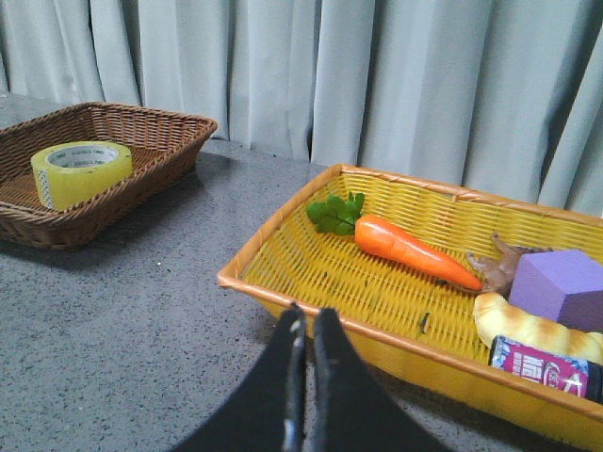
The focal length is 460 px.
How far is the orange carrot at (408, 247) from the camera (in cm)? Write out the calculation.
Real span ≈ 12.1 cm
Edges: (355, 228), (465, 267)
Span in the image = √((465 - 355)² + (267 - 228)²) = 117 px
Distance = focal length × real span / span in the image = 460 × 12.1 / 117 = 47.6 cm
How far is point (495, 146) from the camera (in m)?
0.662
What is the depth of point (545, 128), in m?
0.620
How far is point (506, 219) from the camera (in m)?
0.520
